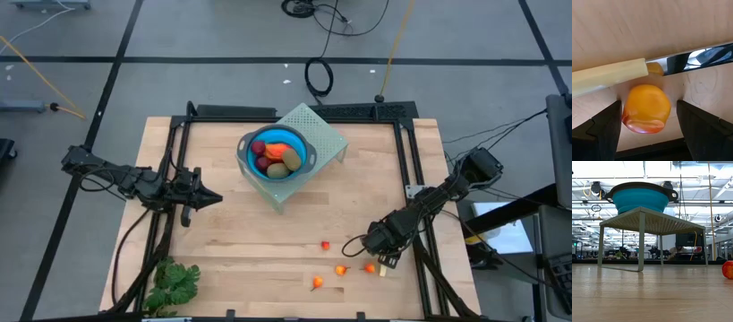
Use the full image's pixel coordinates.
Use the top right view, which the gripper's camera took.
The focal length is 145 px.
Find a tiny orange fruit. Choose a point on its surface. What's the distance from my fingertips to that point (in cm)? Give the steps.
Where the fingertips would meet: at (649, 106), depth ≈ 10.9 cm
Tiny orange fruit: at (646, 108), depth ≈ 8.7 cm
Forward = object depth − fingertip depth = 8.7 − 10.9 = -2.2 cm
Right of the fingertips ≈ -0.4 cm
Down from the fingertips ≈ -0.2 cm
Distance = √(forward² + right² + down²) = √((-2.2)² + (-0.4)² + (-0.2)²) = 2.2 cm
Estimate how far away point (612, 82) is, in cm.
7.8
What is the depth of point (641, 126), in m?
0.09
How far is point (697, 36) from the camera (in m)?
0.07
